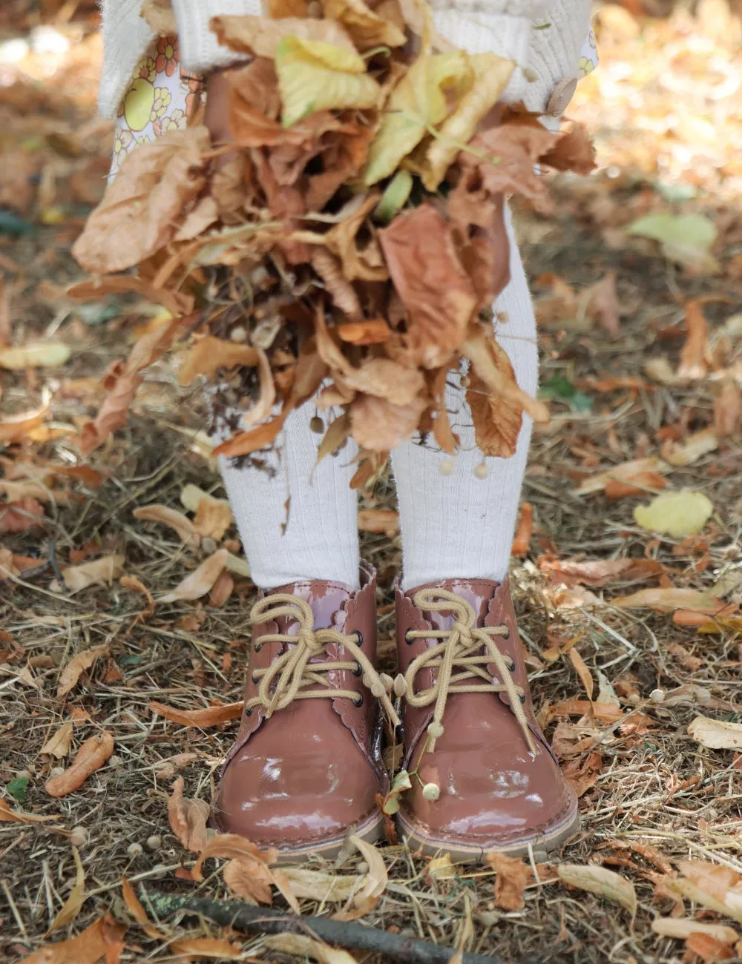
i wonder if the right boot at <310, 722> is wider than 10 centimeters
no
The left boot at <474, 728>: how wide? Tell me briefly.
Looks like 6.2 centimeters.
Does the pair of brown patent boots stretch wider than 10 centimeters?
yes
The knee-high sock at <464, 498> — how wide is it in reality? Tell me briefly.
The knee-high sock at <464, 498>: about 6.2 centimeters.
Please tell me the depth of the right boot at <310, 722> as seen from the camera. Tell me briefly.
Its depth is about 69.5 centimeters.
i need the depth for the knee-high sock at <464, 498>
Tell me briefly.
72.1 centimeters from the camera.
